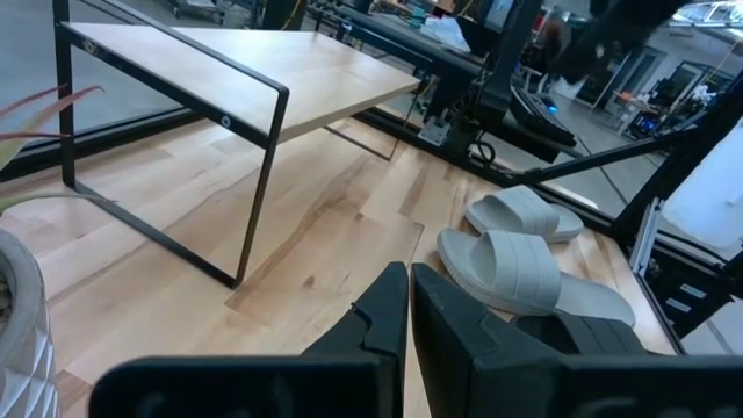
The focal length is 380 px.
### If a flash went off at the camera, which object would its light reach first, the potted plant or the light grey slide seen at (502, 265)?
A) the potted plant B) the light grey slide
A)

### To extend this photo's scene beyond the gripper, continuing away from the potted plant, should I add canvas on the right or left edge?
A) right B) left
A)

### Putting the potted plant and the light grey slide in a lunchbox without changing their sideways order in the image, on which side does the light grey slide end up: left or right?
A) left B) right
B)

### Would at least one of these be false in the camera view: 'the light grey slide is left of the gripper', 'the gripper is right of the light grey slide'?
A) yes B) no
A)

